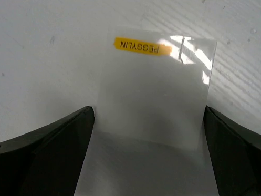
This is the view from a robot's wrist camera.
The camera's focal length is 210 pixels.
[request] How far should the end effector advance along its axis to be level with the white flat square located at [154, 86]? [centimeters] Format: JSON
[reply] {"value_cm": 1.5}
